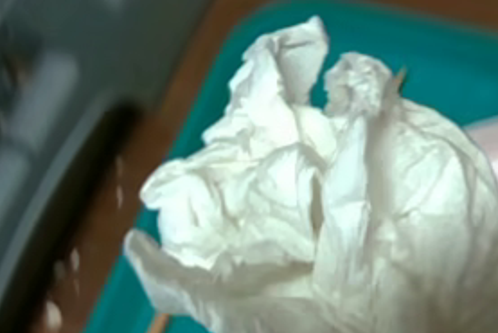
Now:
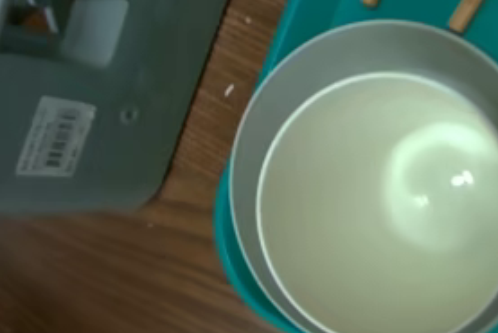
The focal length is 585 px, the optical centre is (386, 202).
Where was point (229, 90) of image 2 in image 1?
out of view
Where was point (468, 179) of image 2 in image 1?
out of view
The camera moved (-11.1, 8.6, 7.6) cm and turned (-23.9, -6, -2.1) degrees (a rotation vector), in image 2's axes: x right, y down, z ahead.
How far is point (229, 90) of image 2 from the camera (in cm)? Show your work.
Same point in image 1: out of view, so can't triangulate
Estimated depth: about 28.0 cm
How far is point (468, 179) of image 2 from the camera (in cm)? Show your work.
Same point in image 1: out of view, so can't triangulate
Estimated depth: about 23.5 cm
